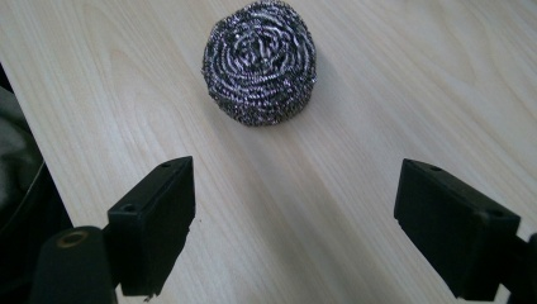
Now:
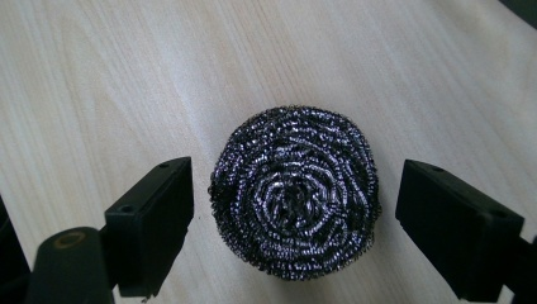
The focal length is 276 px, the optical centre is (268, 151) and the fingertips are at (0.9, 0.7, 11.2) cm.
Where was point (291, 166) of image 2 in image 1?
[254, 29]
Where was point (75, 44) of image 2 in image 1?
[94, 20]
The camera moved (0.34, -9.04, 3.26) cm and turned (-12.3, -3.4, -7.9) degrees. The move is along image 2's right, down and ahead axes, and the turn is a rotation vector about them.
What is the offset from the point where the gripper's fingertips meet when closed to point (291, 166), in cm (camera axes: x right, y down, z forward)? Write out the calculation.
In image 1: (254, 29)
Lens distortion: small
With the camera's turn undone = (254, 29) rotated by (12.3, 3.4, 7.9) degrees = (293, -50)
Parallax in y = -50 - 166 = -216 px
Pixels from centre = -50 - 151 = -201 px
Depth = (focal length * move down - pixels from centre * move ahead) / parallax = (276 * (-9.04) - (-201) * 3.26) / (-216) = (-2495.04 - (-655.26)) / (-216) = -1839.78 / (-216) = 8.5 cm
Right of the camera = (x - centre x) * depth / focal length = (291 - 268) * 8.5 / 276 = 0.7 cm
Down from the camera = (y - centre y) * depth / focal length = (166 - 151) * 8.5 / 276 = 0.5 cm
From the fingertips = (right, down, depth) - fingertips = (0.7, 0.5, 8.5) - (0.9, 0.7, 11.2) = (-0.2, -0.2, -2.7) cm
Between the fingers? maybe
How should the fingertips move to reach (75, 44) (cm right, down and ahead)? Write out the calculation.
In image 1: (94, 20)
Lens distortion: small
With the camera's turn undone = (94, 20) rotated by (12.3, 3.4, 7.9) degrees = (118, -81)
Parallax in y = -81 - 44 = -125 px
Pixels from centre = -81 - 151 = -232 px
Depth = (focal length * move down - pixels from centre * move ahead) / parallax = (276 * (-9.04) - (-232) * 3.26) / (-125) = (-2495.04 - (-756.32)) / (-125) = -1738.72 / (-125) = 13.9 cm
Right of the camera = (x - centre x) * depth / focal length = (75 - 268) * 13.9 / 276 = -9.7 cm
Down from the camera = (y - centre y) * depth / focal length = (44 - 151) * 13.9 / 276 = -5.4 cm
From the fingertips = (right, down, depth) - fingertips = (-9.7, -5.4, 13.9) - (0.9, 0.7, 11.2) = (-10.6, -6.1, 2.7) cm
Between the fingers? no
